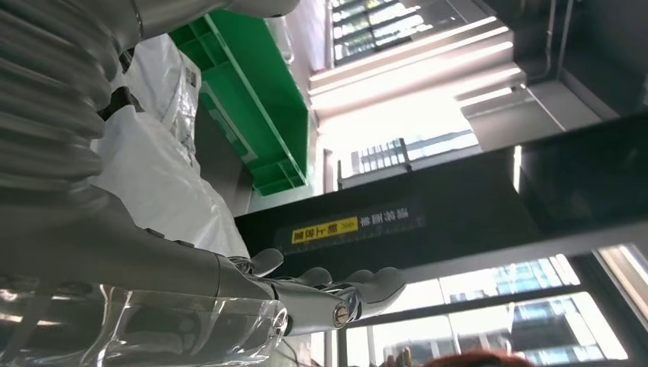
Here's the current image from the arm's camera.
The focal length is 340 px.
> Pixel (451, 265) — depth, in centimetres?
37.3
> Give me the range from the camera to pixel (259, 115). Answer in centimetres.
61.3
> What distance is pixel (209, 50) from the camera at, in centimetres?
53.7
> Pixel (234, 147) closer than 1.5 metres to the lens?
Yes
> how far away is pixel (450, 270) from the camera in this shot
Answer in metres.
0.379
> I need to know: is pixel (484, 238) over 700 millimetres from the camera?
No
